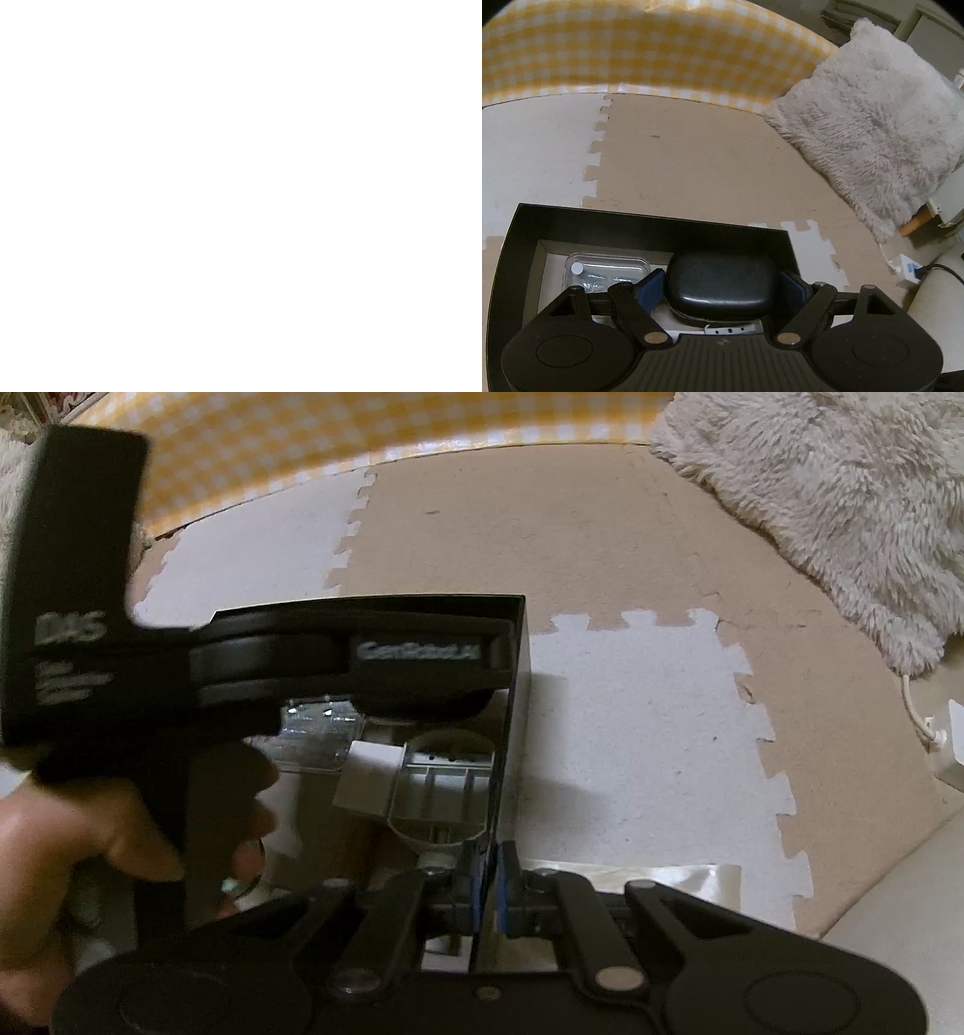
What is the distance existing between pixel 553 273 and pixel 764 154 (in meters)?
0.33

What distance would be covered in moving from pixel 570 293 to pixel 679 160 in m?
0.22

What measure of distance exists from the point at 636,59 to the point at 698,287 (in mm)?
358

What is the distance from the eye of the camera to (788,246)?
0.16 metres

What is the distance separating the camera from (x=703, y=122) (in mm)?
349

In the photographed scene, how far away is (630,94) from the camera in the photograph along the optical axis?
333 millimetres

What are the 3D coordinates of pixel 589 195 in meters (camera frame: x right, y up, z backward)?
(-0.136, 0.024, -0.200)

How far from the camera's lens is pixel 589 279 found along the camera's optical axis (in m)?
0.15

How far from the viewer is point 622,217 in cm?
12.9

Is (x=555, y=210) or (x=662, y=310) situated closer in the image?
(x=555, y=210)

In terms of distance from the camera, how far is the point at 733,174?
0.968 feet

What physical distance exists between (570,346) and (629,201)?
0.18 metres

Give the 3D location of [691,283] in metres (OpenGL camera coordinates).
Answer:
(-0.020, -0.042, -0.145)

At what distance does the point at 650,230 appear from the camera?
0.14m

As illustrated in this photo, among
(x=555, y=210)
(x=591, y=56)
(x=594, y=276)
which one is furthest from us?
(x=591, y=56)

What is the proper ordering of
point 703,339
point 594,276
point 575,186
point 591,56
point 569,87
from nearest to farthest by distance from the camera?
point 703,339
point 594,276
point 575,186
point 591,56
point 569,87

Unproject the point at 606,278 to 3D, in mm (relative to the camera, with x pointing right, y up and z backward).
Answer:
(-93, -47, -160)

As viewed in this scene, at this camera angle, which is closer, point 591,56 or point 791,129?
point 591,56

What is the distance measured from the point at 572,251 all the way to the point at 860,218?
1.388ft

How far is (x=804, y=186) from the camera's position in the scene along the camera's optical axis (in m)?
0.34

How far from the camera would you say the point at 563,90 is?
0.27 m

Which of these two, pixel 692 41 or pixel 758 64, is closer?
pixel 692 41
